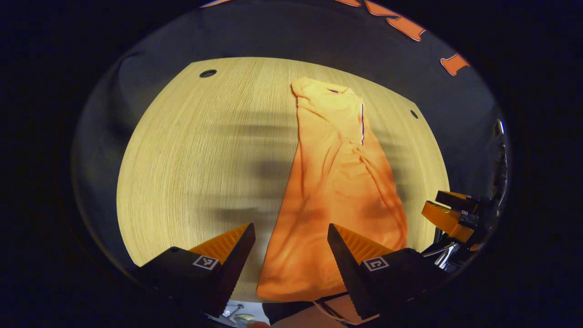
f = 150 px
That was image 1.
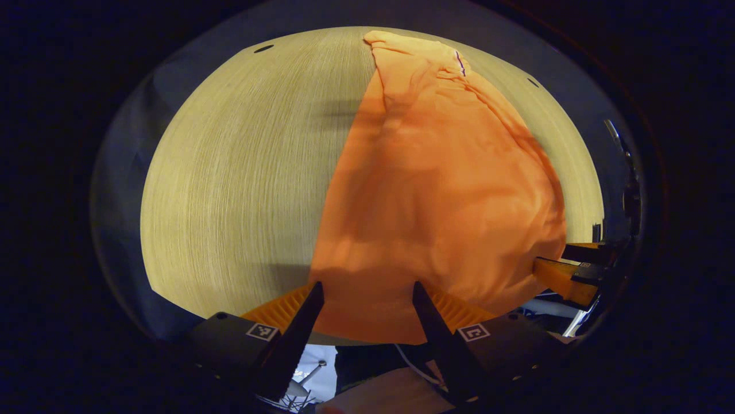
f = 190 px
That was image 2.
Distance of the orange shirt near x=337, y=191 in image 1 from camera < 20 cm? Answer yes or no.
no

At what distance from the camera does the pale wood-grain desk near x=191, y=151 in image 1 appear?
Depth: 24.1 cm.

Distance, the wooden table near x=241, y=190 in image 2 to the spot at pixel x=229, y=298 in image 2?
About 13.3 cm, straight-line.

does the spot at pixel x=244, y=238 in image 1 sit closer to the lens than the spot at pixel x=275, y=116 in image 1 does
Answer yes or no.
yes

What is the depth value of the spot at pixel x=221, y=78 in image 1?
About 33.1 cm from the camera.

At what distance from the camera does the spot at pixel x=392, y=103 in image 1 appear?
Approximately 46.1 cm.

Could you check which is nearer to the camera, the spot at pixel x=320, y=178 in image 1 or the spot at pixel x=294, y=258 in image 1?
The spot at pixel x=294, y=258 in image 1.

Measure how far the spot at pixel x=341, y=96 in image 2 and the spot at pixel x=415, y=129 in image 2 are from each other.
~10.5 cm

